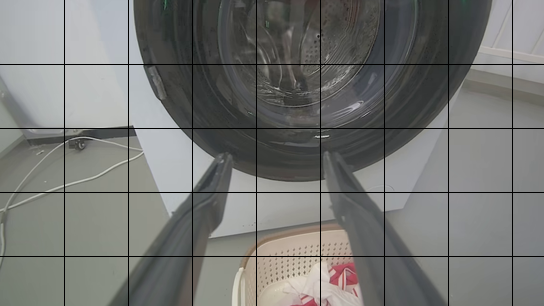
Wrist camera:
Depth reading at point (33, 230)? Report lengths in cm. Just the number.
69.2
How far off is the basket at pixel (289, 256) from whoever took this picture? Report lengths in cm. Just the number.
51.5
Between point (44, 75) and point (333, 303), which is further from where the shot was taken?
point (44, 75)
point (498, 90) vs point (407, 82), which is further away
point (498, 90)
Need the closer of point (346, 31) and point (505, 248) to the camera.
point (346, 31)
